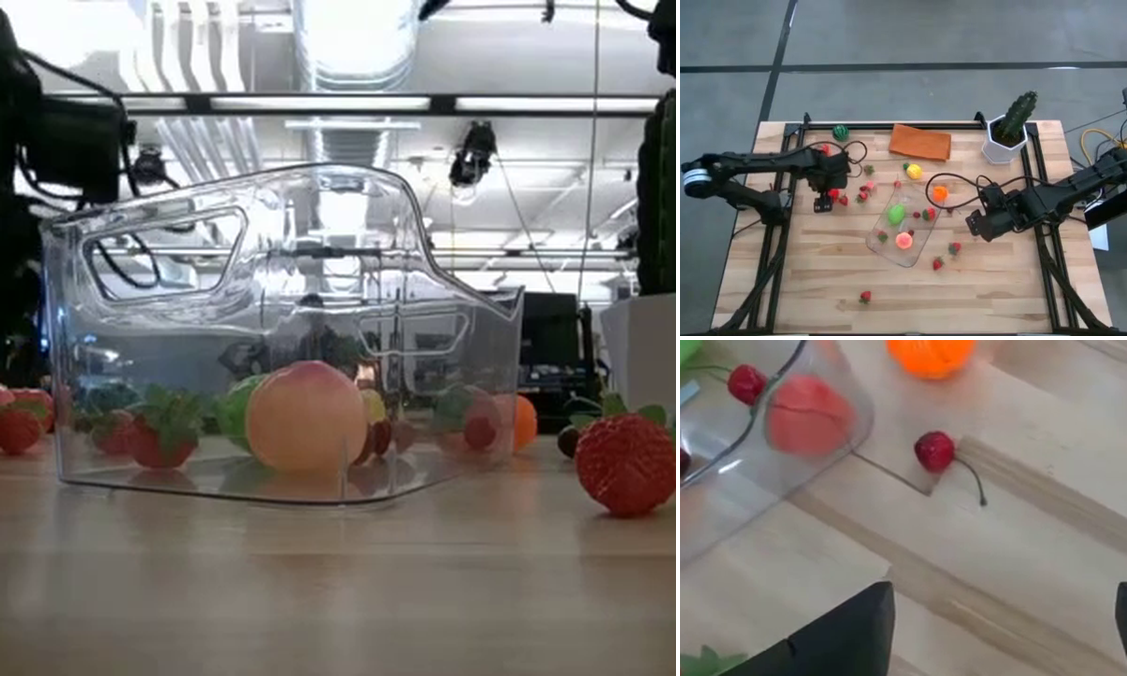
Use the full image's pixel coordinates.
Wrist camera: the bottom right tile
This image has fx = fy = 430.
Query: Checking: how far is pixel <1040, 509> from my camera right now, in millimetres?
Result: About 239 millimetres from the camera.
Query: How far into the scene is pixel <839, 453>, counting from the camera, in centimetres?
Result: Somewhere near 27.2 centimetres.
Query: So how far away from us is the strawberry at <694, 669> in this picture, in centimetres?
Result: It's 25.9 centimetres away.
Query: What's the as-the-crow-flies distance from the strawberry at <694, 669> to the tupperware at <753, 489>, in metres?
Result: Best guess: 0.108 metres.
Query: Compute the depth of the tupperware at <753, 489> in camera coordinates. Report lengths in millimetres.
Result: I'd estimate 286 millimetres.
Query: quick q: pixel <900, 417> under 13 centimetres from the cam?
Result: no
